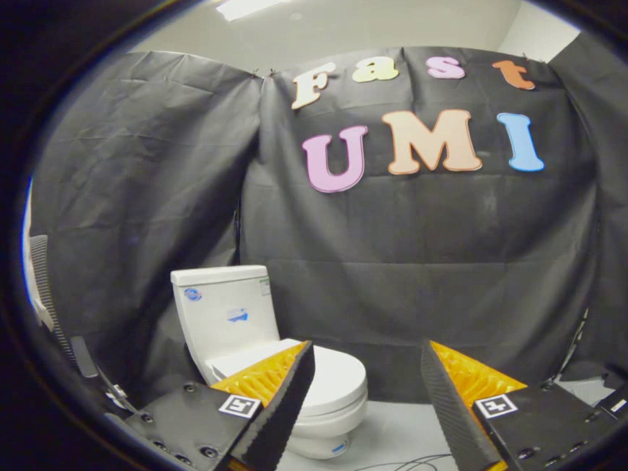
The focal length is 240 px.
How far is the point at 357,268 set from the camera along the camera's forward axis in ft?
2.890

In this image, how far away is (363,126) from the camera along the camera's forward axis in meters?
0.855

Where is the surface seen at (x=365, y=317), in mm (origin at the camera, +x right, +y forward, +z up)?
(192, 856, -365)

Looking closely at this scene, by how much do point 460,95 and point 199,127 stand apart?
116.7cm

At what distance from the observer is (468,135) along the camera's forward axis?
658mm

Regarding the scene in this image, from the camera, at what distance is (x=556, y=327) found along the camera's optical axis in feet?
1.534

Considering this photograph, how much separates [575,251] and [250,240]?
1395 mm

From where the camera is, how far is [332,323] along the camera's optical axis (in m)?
0.923

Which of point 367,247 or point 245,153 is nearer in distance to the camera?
point 367,247

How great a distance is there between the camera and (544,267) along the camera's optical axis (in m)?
0.538

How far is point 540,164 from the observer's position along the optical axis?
53.0cm

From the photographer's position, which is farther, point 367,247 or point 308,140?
point 308,140

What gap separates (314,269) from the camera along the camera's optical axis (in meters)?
0.971

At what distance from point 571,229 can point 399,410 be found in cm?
109.2

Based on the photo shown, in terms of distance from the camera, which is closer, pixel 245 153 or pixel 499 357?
pixel 499 357

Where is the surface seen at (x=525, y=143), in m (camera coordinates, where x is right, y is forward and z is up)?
(0.744, 0.555, 0.439)

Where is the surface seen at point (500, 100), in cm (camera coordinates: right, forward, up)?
(69.3, 59.1, 68.7)

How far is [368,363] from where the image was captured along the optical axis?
842 mm

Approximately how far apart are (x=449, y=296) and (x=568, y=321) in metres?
0.567

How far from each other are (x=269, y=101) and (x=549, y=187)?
4.667ft

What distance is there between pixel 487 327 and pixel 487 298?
0.440 ft
